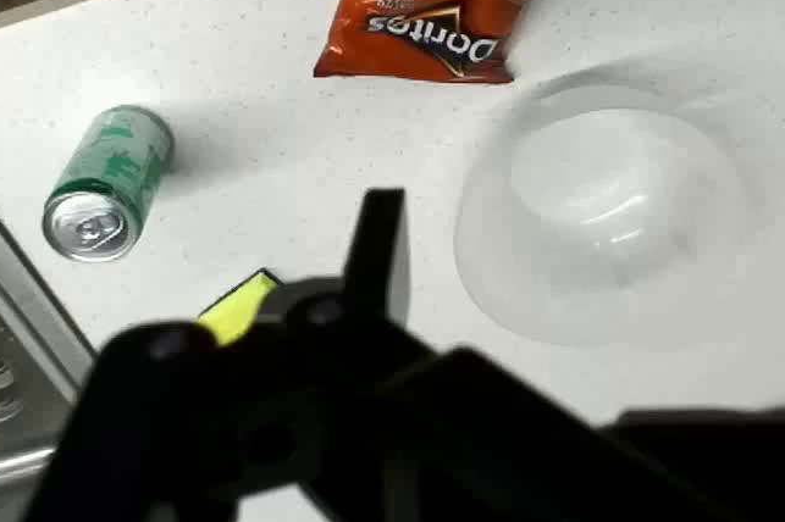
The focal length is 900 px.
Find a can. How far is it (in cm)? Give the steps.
Pixel: (106, 187)
Edges: (66, 167), (151, 201)
Apparent size = √((151 - 66)² + (201 - 167)²) = 92 px
Physical size ≈ 5.3 cm
Depth = focal length · physical size / apparent size = 900 · 5.3 / 92 = 51.8 cm
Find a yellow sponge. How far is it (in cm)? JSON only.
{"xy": [231, 306], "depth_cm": 69.9}
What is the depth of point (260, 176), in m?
0.653
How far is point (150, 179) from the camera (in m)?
0.577
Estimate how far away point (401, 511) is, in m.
0.100
